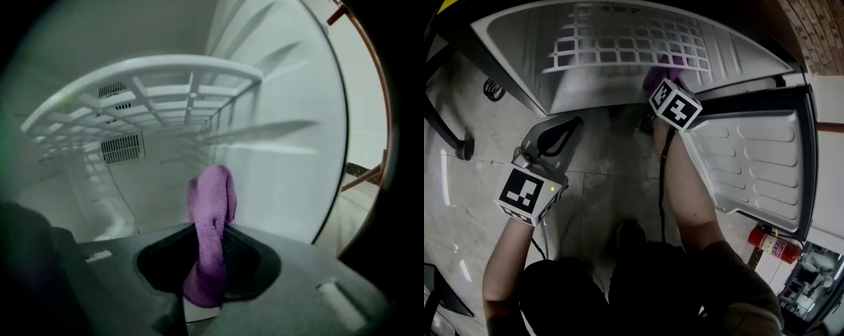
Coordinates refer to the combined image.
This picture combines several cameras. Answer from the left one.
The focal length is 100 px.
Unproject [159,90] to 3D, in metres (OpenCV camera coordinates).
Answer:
(-0.039, -0.059, 0.064)

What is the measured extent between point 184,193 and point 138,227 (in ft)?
0.490

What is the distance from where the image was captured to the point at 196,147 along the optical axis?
0.646ft

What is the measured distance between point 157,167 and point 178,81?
0.550 ft

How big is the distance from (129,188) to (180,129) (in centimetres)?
15.9

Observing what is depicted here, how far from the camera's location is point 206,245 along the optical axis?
0.274ft

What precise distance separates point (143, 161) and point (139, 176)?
0.031 metres

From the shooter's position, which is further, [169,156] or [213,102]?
[169,156]

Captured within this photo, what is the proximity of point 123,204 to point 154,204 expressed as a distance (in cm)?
7.6

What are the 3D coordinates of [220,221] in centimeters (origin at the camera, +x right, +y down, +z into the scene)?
(1.0, 5.1, 9.1)

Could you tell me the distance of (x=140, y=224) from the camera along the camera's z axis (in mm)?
199

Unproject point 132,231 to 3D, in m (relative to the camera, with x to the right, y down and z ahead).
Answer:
(-0.189, 0.151, 0.192)

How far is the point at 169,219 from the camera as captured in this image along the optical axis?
214mm

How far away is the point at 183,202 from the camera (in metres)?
0.214

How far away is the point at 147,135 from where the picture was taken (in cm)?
17.3

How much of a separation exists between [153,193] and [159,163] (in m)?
0.065

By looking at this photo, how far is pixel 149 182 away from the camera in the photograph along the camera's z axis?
0.620 ft

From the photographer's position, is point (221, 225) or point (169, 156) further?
point (169, 156)

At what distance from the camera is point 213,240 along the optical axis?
0.085m

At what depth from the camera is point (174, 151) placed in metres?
0.190
